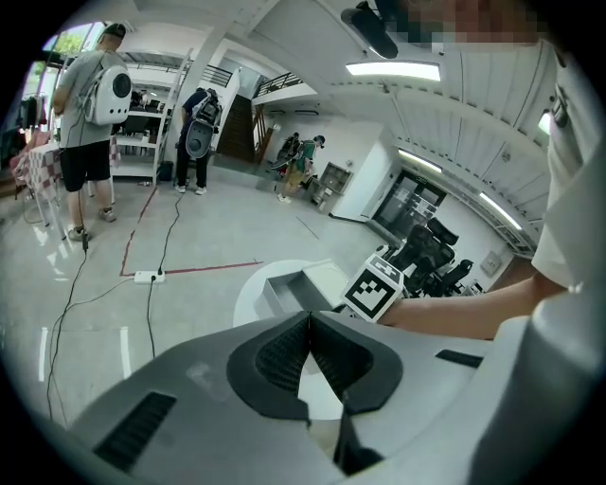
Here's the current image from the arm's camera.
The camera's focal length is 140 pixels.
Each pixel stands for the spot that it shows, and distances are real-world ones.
Euclidean point x=208, y=304–point x=171, y=259: 50.1 centimetres
point x=222, y=278 observed depth: 100.1 centimetres
box pixel: x=283, y=290
